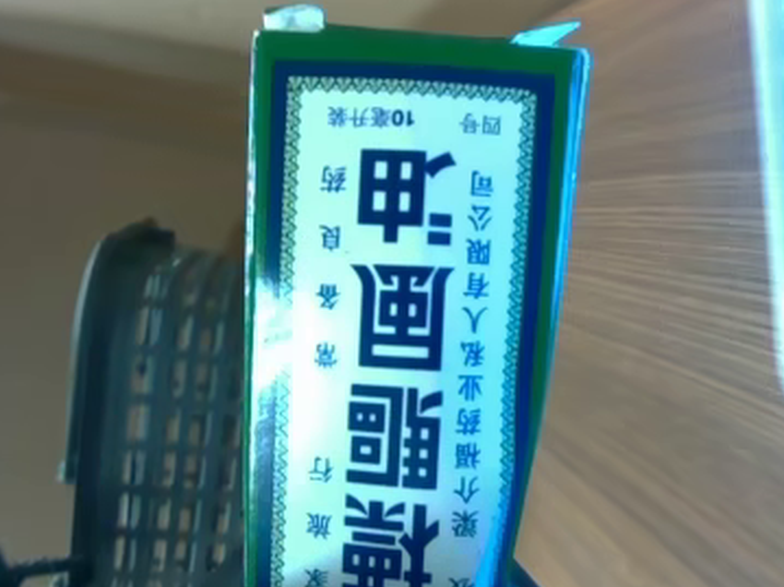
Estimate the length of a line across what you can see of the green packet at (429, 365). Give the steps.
Actual size ≈ 3.0 cm
Opposite edges: (248, 356), (549, 372)
Size in the image = √((549 − 248)² + (372 − 356)²) = 301 px
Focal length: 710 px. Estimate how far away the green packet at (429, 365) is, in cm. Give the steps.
Depth = focal length × actual size / size in the image = 710 × 3.0 / 301 = 7.1 cm
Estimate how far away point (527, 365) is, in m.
0.07
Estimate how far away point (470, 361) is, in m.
0.07
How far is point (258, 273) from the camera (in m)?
0.07
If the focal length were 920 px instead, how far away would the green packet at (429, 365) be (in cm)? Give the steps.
Depth = focal length × actual size / size in the image = 920 × 3.0 / 301 = 9.2 cm
